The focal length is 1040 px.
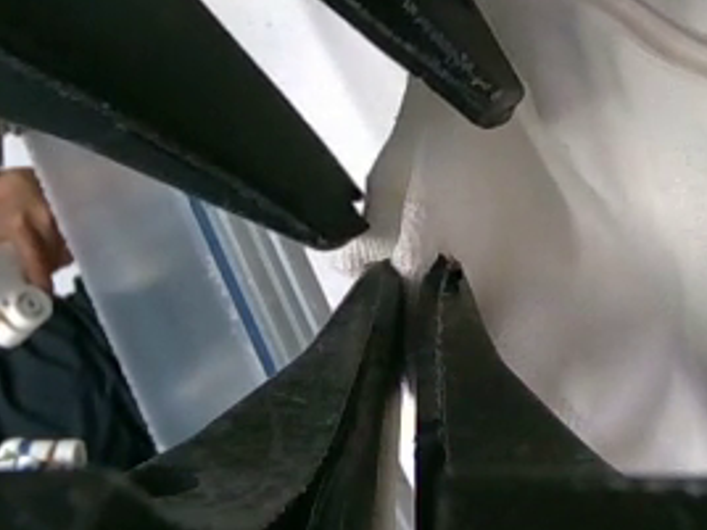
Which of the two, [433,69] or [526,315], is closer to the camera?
[433,69]

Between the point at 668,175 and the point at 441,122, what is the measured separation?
0.107 ft

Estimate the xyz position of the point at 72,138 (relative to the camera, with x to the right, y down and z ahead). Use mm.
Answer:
(-33, -15, 125)

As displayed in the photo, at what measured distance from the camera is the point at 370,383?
0.340ft

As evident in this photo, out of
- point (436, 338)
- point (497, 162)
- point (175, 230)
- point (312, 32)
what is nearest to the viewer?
point (436, 338)

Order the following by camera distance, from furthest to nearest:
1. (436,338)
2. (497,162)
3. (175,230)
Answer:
(175,230)
(497,162)
(436,338)

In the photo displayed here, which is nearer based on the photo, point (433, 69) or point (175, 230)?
point (433, 69)

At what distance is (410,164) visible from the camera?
147 mm

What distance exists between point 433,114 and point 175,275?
13.54 inches

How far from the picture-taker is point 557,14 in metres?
0.143

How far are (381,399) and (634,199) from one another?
0.186 ft

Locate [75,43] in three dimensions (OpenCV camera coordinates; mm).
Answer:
(-32, -26, 121)

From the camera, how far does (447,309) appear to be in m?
0.124

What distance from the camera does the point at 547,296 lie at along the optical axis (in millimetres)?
161

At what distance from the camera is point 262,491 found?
7.4 centimetres

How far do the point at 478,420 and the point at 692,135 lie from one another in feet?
0.191

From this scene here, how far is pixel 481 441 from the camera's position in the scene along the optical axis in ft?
0.281

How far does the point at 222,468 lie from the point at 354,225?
0.068m

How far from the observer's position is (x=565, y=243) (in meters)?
0.156

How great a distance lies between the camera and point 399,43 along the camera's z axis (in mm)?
120

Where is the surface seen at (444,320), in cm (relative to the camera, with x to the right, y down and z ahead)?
(1.0, 0.6, 11.9)

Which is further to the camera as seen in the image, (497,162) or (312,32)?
(312,32)

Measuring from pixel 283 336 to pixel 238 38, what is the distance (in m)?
0.113
